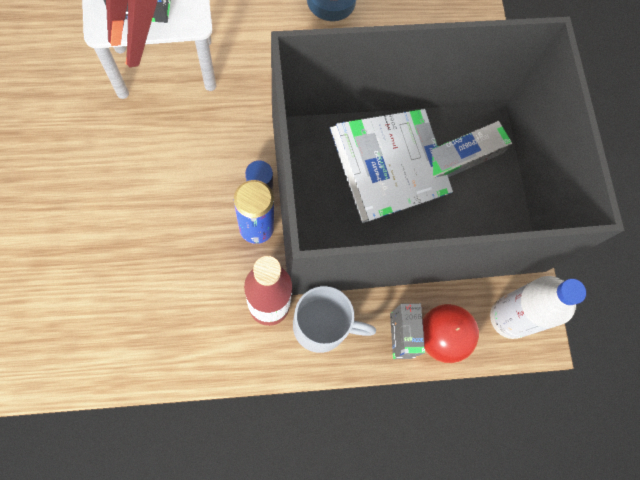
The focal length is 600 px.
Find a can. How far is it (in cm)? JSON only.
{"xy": [255, 211], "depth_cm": 78.9}
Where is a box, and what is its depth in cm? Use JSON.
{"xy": [407, 331], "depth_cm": 80.8}
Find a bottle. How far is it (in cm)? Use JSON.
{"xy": [536, 306], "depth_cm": 76.3}
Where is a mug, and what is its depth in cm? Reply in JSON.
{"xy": [326, 320], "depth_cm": 88.6}
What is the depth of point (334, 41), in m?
0.788
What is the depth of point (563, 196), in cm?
84.5
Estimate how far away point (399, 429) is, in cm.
162.2
